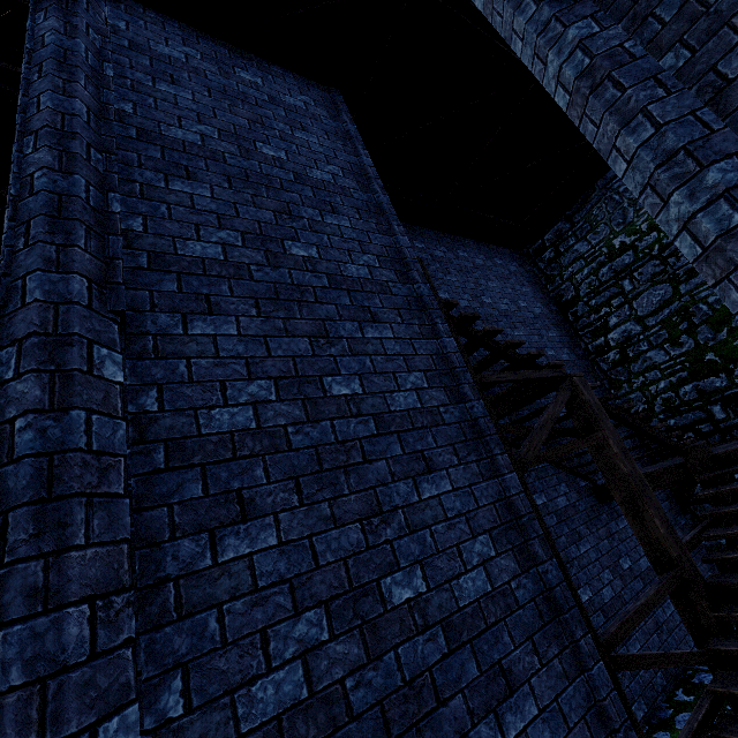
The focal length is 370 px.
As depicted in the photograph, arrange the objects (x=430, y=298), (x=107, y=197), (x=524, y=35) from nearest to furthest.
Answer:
(x=107, y=197)
(x=524, y=35)
(x=430, y=298)

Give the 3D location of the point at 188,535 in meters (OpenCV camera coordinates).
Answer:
(-0.99, 0.91, 2.02)

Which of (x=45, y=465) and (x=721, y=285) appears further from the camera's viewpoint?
(x=721, y=285)

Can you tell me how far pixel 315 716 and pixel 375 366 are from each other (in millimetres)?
2335

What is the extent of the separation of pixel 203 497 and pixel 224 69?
16.8 ft

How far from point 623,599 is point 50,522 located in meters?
8.06

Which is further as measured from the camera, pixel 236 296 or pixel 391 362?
pixel 391 362

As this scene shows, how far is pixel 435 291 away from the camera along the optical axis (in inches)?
177

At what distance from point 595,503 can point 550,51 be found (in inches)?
288

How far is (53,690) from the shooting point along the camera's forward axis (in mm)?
1184

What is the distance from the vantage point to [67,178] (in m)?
2.13

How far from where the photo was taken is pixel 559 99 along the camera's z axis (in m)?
2.81

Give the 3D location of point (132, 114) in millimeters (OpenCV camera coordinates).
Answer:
(-2185, -2344, 3402)

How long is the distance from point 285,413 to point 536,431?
296cm

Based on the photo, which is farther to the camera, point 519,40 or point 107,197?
point 519,40

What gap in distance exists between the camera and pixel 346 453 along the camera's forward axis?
2.74m

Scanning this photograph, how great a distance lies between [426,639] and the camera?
236 centimetres

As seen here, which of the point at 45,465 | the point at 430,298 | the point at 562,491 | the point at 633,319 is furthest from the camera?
the point at 633,319

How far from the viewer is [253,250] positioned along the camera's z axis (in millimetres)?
3299

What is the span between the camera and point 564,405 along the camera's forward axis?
4758mm

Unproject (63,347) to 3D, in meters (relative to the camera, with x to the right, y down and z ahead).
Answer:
(-1.39, -0.10, 1.69)

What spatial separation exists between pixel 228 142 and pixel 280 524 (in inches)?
151

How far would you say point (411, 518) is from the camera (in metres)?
2.74
